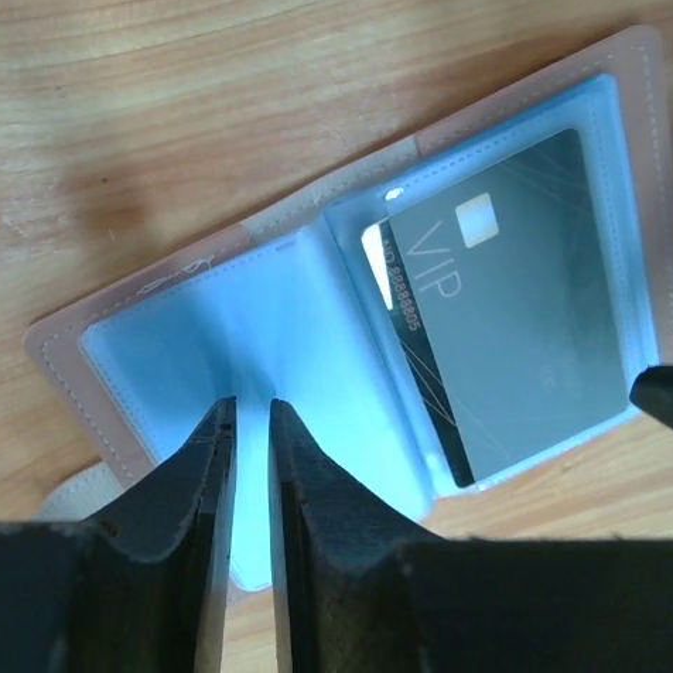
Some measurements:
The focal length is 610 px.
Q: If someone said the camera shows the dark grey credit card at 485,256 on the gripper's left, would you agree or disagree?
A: disagree
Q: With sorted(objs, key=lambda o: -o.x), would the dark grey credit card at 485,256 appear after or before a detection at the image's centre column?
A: before
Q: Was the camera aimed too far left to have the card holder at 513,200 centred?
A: yes
